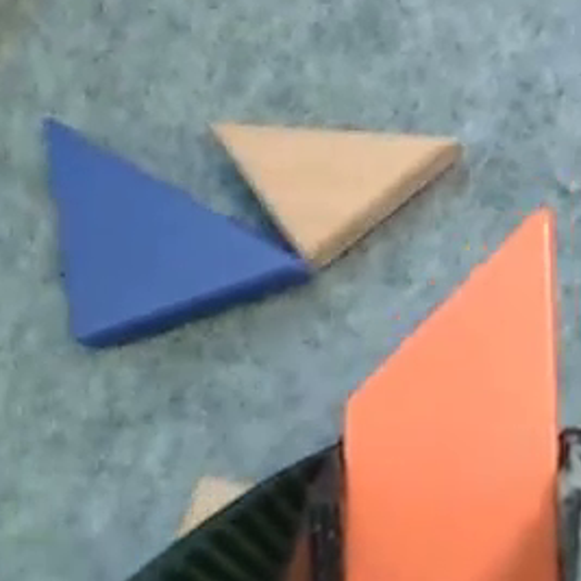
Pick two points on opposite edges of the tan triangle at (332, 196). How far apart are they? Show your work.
Physical size ≈ 2.4 cm
Endpoints: (329, 261), (337, 128)
Size in pixels = √((337 − 329)² + (261 − 128)²) = 133 px
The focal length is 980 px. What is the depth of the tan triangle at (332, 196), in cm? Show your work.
Depth = focal length × physical size ÷ size in pixels = 980 × 2.4 ÷ 133 = 17.7 cm
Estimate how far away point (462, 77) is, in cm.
18.1
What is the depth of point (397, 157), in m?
0.173
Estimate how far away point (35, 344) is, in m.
0.198
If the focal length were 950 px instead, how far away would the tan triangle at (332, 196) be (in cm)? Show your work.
Depth = focal length × physical size ÷ size in pixels = 950 × 2.4 ÷ 133 = 17.1 cm
